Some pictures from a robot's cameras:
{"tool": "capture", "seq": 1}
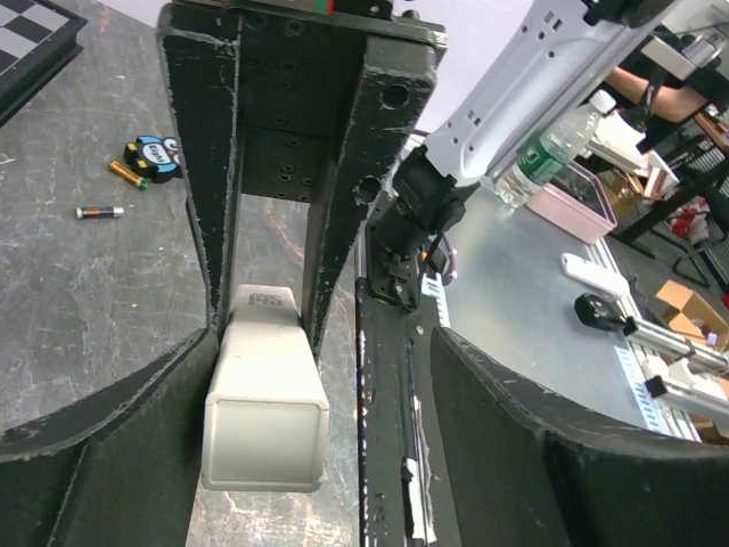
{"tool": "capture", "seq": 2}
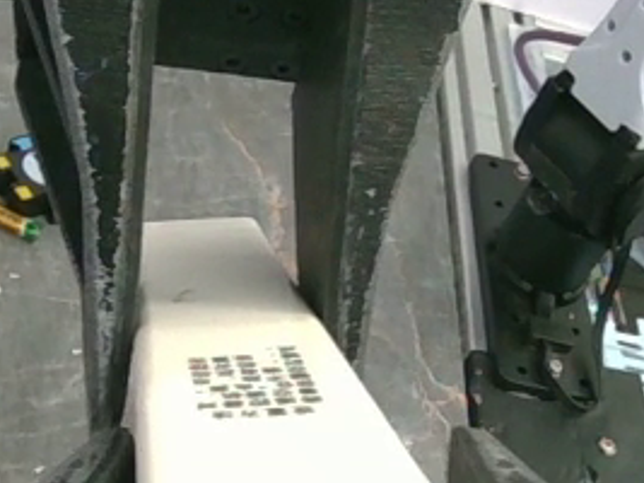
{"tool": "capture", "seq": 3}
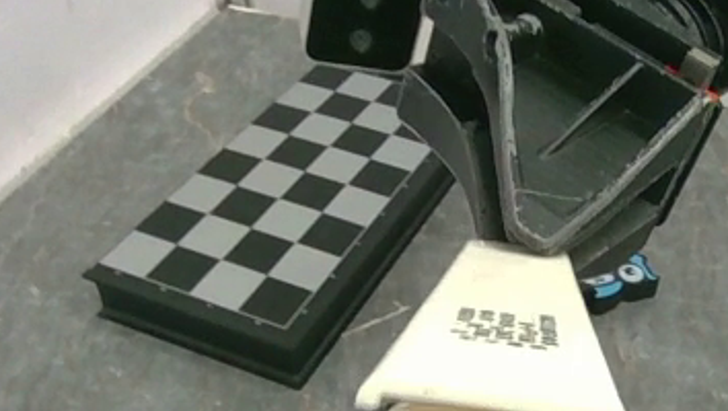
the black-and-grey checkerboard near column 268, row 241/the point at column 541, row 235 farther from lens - the black-and-grey checkerboard near column 268, row 241
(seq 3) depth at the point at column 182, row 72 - 872mm
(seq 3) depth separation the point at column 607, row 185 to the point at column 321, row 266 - 369mm
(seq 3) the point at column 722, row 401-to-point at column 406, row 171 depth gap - 142mm
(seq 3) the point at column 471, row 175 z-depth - 276mm
